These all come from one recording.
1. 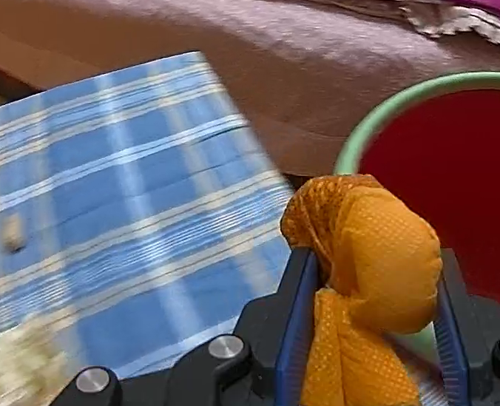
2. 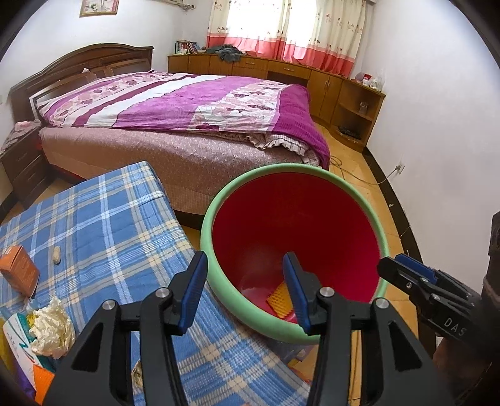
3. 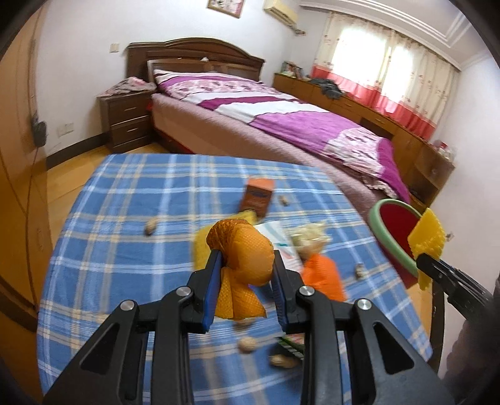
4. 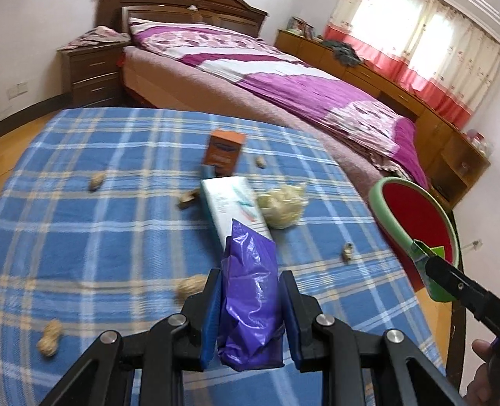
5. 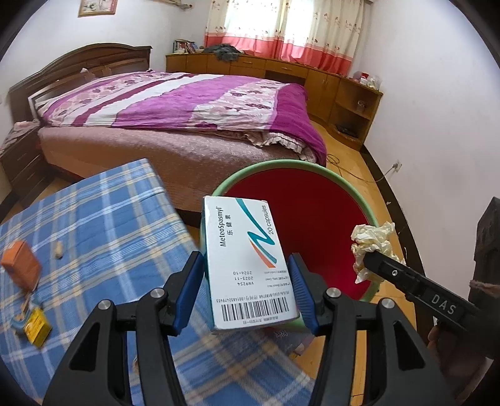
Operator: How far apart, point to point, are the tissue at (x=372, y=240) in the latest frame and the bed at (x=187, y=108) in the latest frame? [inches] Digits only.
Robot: 28.3
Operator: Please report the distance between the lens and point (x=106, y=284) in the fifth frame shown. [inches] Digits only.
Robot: 6.0
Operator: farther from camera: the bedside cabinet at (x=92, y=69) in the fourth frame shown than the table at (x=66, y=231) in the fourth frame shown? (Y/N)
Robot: Y
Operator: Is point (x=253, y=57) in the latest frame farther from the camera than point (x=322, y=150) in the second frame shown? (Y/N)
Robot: Y
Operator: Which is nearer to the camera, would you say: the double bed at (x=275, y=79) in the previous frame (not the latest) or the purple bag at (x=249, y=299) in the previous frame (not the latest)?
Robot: purple bag
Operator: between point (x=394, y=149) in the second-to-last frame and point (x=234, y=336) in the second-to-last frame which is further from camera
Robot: point (x=394, y=149) in the second-to-last frame
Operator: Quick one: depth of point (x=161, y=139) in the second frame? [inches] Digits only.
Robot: 24.1
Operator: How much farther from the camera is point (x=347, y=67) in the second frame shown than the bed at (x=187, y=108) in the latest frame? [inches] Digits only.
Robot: 57.5
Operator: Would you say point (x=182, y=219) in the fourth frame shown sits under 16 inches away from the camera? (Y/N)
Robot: Y
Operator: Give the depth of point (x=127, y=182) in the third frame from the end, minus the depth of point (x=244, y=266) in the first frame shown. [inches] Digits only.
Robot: 1.9
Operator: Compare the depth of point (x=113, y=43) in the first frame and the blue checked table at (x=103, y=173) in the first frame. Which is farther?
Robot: point (x=113, y=43) in the first frame
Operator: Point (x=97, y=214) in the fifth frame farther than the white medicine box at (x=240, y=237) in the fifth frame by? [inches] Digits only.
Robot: 3.9
